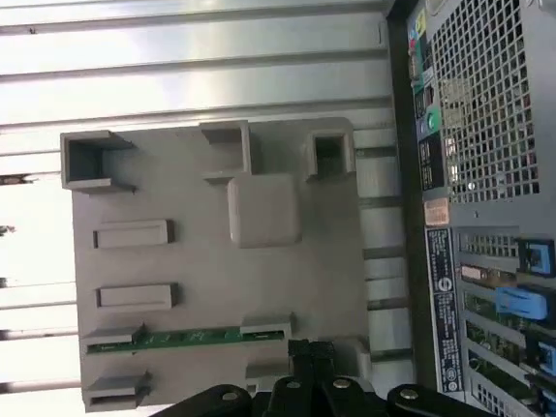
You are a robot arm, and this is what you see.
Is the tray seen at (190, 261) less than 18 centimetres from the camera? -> No
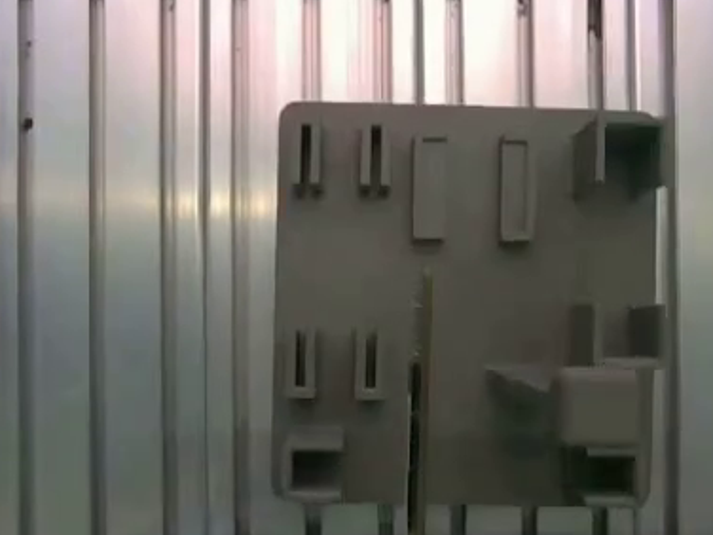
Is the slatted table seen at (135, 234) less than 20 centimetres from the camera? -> No
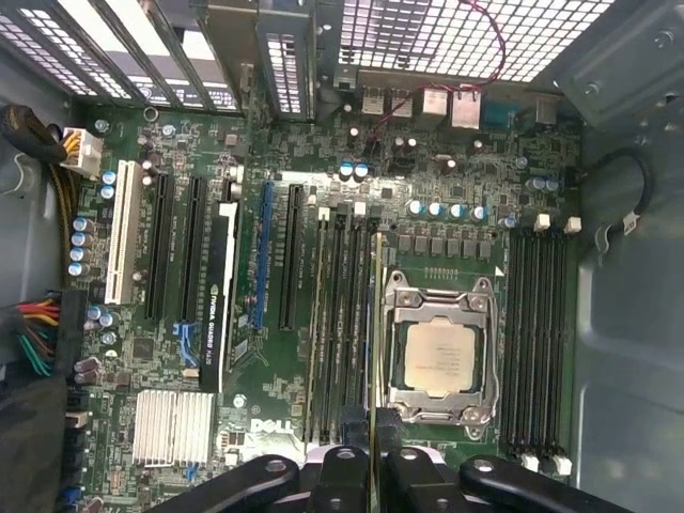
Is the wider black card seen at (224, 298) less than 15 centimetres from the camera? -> No
